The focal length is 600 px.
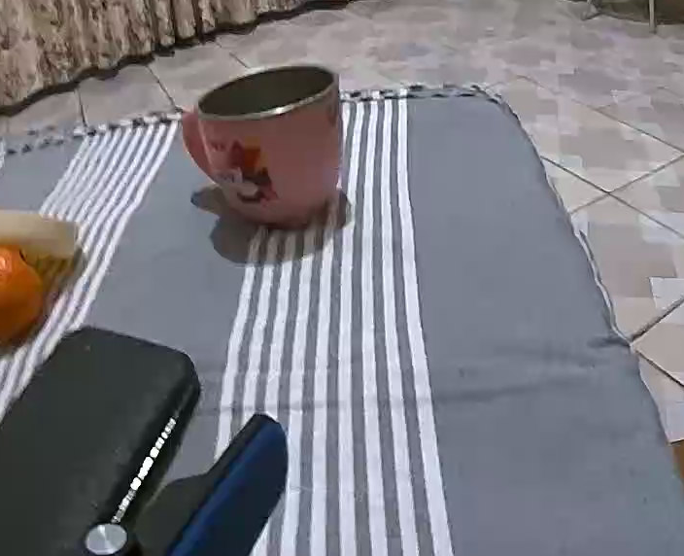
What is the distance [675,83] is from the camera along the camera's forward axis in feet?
5.037

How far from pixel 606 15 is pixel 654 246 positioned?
1618 mm

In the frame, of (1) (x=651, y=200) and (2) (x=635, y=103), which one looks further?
(2) (x=635, y=103)

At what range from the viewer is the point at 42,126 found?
74.27 inches

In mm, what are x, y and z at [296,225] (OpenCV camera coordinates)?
(-25, -28, 320)

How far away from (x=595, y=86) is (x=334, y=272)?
1569 mm

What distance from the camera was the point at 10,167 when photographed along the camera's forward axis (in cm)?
45.0

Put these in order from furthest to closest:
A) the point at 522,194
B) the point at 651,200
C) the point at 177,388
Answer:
1. the point at 651,200
2. the point at 522,194
3. the point at 177,388

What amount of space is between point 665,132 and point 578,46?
701 mm

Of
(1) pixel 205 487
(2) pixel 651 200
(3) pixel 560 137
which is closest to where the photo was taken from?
(1) pixel 205 487

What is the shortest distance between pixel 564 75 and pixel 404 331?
5.416 feet

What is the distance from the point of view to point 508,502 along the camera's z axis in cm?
18.2

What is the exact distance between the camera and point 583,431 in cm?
19.7

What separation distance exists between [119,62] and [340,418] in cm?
247.6

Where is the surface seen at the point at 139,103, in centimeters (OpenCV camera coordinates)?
(-70.7, -55.6, 187.8)

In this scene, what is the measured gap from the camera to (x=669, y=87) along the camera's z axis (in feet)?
4.966

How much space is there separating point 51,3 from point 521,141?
87.16 inches

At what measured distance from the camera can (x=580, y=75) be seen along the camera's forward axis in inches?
64.15

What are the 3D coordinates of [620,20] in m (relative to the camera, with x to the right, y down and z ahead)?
(1.077, -1.050, 2.065)

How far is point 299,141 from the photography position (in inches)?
11.31

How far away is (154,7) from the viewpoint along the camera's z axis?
2131 mm

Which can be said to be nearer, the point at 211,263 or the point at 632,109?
the point at 211,263
